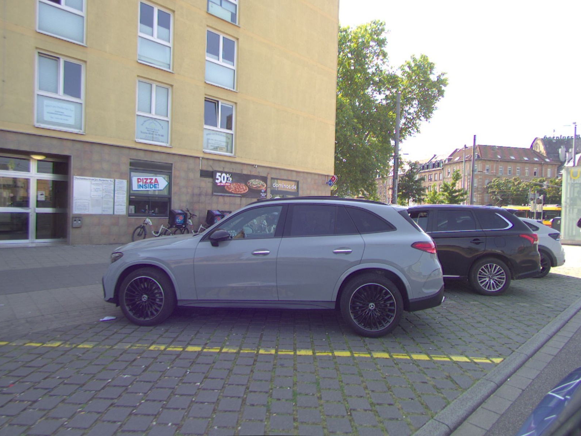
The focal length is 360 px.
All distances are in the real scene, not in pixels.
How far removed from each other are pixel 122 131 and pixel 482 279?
11.3 meters

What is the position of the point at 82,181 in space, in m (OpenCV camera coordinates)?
(-6.71, -1.12, 11.28)

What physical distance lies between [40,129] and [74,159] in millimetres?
1236

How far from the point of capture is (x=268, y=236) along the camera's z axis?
4581mm

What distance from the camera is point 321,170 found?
1943 cm

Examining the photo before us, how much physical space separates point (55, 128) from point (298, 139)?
10.8m

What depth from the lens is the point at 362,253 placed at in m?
4.41

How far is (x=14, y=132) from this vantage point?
9.93 meters

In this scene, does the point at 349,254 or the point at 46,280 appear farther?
the point at 46,280

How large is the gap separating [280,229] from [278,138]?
1313cm

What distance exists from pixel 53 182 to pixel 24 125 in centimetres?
508

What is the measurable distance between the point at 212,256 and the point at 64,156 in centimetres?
982

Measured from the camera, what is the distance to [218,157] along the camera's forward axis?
48.4ft

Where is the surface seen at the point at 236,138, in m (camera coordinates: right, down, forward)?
(-2.33, -3.32, 15.47)

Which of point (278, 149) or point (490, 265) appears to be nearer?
point (490, 265)

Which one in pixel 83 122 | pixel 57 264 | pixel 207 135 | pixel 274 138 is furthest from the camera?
pixel 274 138

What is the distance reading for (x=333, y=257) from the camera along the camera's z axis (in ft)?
14.5

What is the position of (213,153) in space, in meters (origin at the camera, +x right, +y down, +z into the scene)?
(-3.18, -2.54, 14.65)

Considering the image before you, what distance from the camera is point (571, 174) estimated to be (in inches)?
813

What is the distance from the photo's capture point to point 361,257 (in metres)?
4.37

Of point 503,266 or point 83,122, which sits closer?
point 503,266

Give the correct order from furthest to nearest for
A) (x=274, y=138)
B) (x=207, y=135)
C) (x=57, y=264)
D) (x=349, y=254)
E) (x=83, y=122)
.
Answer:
(x=274, y=138), (x=207, y=135), (x=83, y=122), (x=57, y=264), (x=349, y=254)

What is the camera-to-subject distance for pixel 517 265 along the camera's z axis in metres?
6.94
